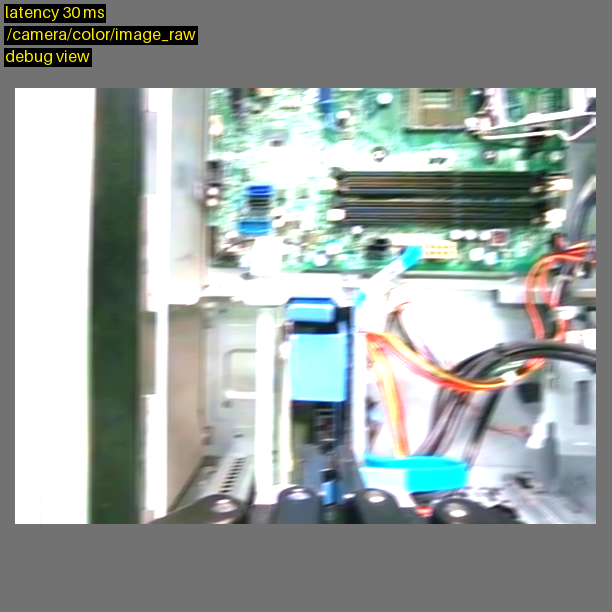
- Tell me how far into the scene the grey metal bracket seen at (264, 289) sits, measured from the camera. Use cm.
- Roughly 18.1 centimetres.
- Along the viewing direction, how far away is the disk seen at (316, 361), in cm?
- Roughly 18.0 centimetres.
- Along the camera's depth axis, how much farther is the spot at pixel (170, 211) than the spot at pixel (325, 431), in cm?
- Roughly 6.9 centimetres.
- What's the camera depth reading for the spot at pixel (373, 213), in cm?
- Roughly 31.2 centimetres.
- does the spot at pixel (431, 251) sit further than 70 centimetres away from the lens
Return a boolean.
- False
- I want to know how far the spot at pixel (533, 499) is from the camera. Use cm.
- Roughly 28.7 centimetres.
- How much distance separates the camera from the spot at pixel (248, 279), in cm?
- Roughly 32.8 centimetres.
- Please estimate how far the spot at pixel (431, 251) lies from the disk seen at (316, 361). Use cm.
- Roughly 16.1 centimetres.
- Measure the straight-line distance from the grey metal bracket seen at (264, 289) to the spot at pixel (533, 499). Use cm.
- Roughly 22.8 centimetres.
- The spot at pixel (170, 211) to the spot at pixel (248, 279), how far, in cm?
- Roughly 8.9 centimetres.
